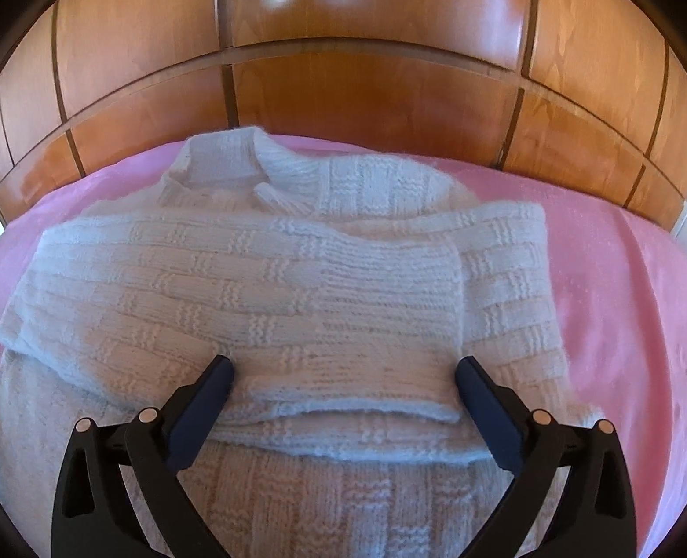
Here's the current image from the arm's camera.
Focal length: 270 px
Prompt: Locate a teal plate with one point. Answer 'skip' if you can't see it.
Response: skip

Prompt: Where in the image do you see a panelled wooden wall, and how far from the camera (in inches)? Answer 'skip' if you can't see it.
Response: <370, 97>, 11.1 in

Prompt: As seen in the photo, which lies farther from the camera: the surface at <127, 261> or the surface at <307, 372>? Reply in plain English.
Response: My answer is the surface at <127, 261>.

